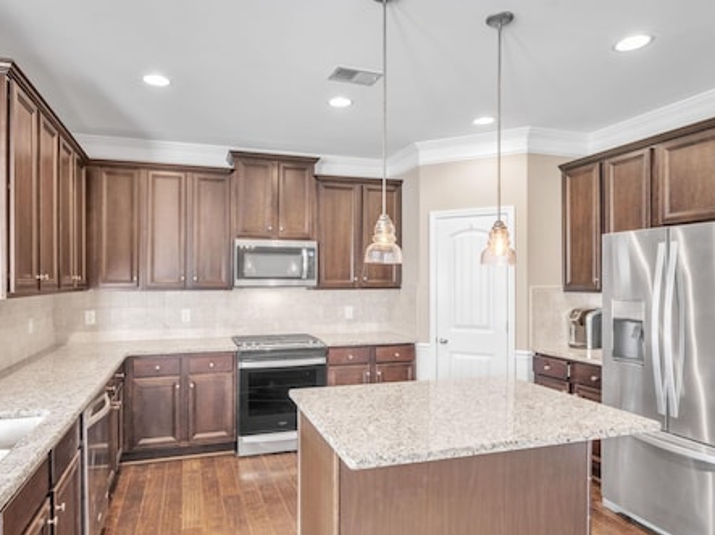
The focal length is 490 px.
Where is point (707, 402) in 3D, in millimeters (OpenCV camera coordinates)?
(1781, 692, 2541)

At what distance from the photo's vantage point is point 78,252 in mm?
3584

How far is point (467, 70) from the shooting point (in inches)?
117

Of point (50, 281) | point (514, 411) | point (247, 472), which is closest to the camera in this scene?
point (514, 411)

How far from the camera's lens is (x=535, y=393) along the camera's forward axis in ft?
7.73

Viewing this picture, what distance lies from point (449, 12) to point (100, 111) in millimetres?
2636

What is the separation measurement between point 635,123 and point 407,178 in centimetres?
189

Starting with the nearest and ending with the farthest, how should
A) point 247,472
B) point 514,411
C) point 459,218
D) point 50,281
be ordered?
point 514,411, point 50,281, point 247,472, point 459,218

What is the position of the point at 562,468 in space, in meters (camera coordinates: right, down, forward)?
(0.87, 0.86, 2.09)

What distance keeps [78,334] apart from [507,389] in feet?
11.9

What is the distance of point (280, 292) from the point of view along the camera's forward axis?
4.79 meters

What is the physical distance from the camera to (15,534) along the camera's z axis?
140cm

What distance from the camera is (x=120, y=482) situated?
135 inches

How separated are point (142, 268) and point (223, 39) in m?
2.25

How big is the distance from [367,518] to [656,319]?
2.03m

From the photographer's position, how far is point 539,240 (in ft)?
13.8

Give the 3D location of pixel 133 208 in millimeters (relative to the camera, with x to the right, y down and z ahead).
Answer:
(-1901, -493, 4089)

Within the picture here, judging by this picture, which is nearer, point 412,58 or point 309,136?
point 412,58

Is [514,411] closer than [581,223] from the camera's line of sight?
Yes

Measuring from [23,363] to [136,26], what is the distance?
2.29 m

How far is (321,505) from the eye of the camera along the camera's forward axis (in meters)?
1.94

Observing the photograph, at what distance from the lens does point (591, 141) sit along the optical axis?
4.33 meters

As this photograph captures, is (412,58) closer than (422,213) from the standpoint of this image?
Yes
